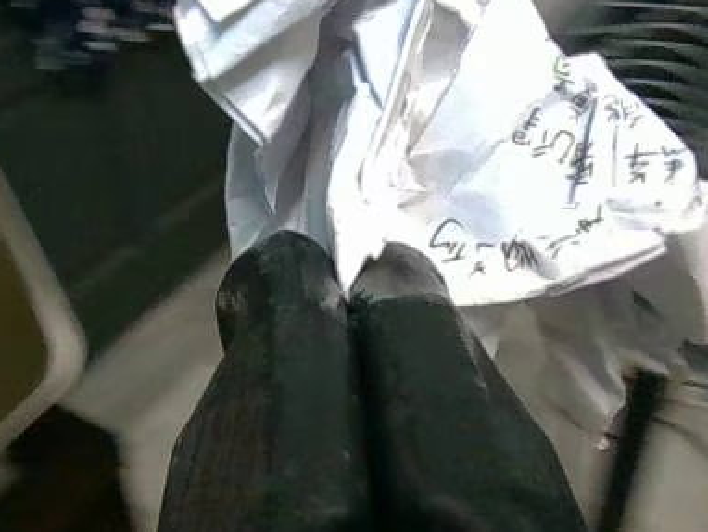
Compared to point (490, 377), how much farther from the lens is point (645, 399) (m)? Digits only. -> 0.539
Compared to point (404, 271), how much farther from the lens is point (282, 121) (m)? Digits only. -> 0.027
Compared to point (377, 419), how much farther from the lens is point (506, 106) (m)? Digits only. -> 0.063
